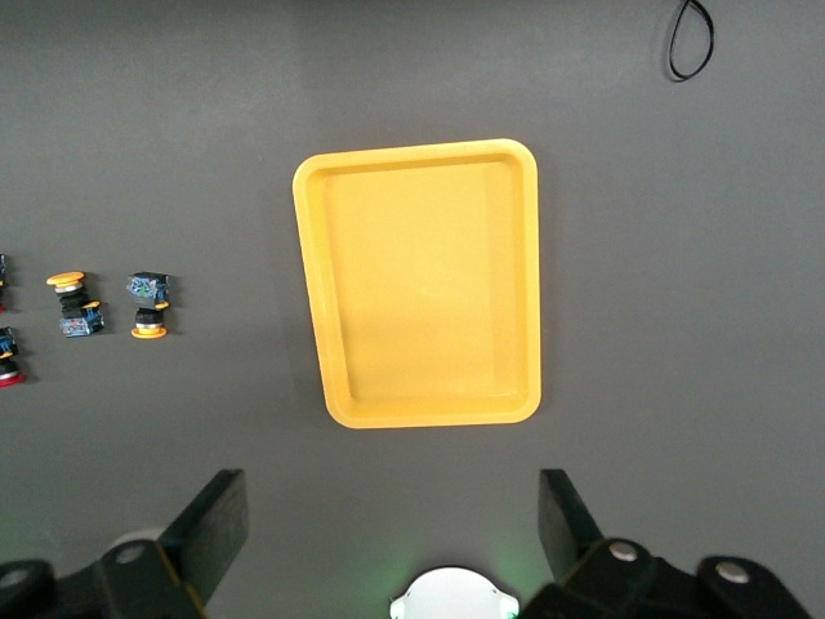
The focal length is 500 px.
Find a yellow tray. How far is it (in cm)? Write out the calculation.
Pixel: (419, 235)
Opposite edges: (413, 147), (427, 424)
Size in pixels = √((427 - 413)² + (424 - 147)²) = 277 px
Physical size ≈ 33.4 cm
Distance = focal length · physical size / size in pixels = 500 · 33.4 / 277 = 60.3 cm
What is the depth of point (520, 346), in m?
0.610
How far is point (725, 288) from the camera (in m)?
0.573
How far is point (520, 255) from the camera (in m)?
0.564
